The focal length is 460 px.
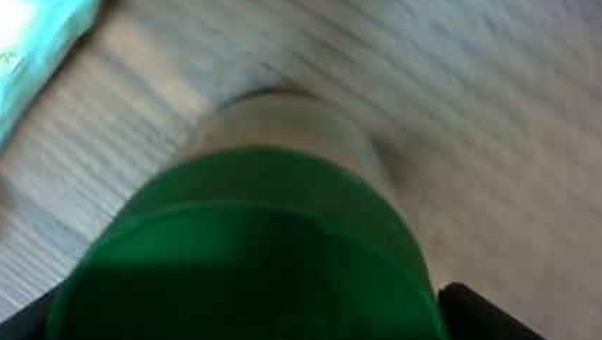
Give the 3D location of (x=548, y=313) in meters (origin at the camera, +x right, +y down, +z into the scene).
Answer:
(0.085, 0.049, 0.166)

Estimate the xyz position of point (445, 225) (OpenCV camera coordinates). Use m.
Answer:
(0.047, 0.018, 0.157)

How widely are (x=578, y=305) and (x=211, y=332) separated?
14.7cm

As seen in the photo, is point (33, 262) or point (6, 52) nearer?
point (6, 52)

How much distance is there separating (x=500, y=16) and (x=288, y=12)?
6.2cm

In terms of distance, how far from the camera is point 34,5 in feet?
0.348

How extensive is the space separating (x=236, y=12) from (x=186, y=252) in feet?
0.303

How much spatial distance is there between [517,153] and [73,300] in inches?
5.18

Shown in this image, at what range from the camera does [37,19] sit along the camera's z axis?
0.108 metres

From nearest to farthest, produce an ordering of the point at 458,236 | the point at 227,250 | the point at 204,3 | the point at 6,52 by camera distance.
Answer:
the point at 227,250 → the point at 6,52 → the point at 204,3 → the point at 458,236

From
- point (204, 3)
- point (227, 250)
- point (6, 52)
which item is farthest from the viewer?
point (204, 3)

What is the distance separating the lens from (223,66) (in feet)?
0.464

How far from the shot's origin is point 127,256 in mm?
65

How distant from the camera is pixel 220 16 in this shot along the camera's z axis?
0.136m

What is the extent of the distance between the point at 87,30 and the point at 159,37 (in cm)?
2.3

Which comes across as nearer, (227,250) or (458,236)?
(227,250)

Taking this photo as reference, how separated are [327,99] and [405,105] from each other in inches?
0.95

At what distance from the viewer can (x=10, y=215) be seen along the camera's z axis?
0.161m

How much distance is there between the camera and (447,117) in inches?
5.70

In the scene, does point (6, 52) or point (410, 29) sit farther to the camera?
point (410, 29)

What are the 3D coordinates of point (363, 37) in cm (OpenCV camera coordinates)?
(1.9, -4.0, 13.7)

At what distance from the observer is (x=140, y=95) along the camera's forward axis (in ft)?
0.476

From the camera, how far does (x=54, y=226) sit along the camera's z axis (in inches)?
6.36
